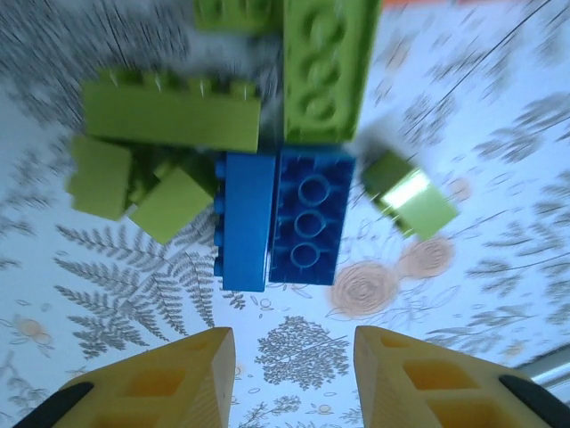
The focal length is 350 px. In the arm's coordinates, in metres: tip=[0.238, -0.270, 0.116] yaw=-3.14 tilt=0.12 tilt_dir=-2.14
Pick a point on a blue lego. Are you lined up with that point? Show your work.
Blue lego: pixel (313, 176)
Going straight down, the gripper lands at: (282, 239)
Gap right in the image ~ 0.014 m
Gap up in the image ~ 0.030 m
Image right, in the arm's axes = (cos(yaw), sin(yaw)) = (cos(-3.14), sin(-3.14)) = (-1.000, -0.002)
Image up, in the arm's axes = (-sin(yaw), cos(yaw)) = (0.002, -1.000)
Move = gap right * image right + gap up * image up = 0.014 * (-1.000, -0.002) + 0.030 * (0.002, -1.000) = (-0.014, -0.030) m
Goal = tip + move = (0.238, -0.270) + (-0.014, -0.030) = (0.224, -0.300) m
Length of the move = sqrt((-0.014)**2 + (-0.030)**2) = 0.033 m
Lined up (within 0.02 m)? 0.033 >= 0.02, so no
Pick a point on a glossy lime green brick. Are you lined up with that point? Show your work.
Glossy lime green brick: pixel (329, 33)
Going straight down, the gripper lands at: (282, 239)
Gap right in the image ~ 0.017 m
Gap up in the image ~ 0.083 m
Image right, in the arm's axes = (cos(yaw), sin(yaw)) = (cos(-3.14), sin(-3.14)) = (-1.000, -0.002)
Image up, in the arm's axes = (-sin(yaw), cos(yaw)) = (0.002, -1.000)
Move = gap right * image right + gap up * image up = 0.017 * (-1.000, -0.002) + 0.083 * (0.002, -1.000) = (-0.017, -0.083) m
Goal = tip + move = (0.238, -0.270) + (-0.017, -0.083) = (0.221, -0.353) m
Length of the move = sqrt((-0.017)**2 + (-0.083)**2) = 0.085 m
Lined up (within 0.02 m)? 0.085 >= 0.02, so no
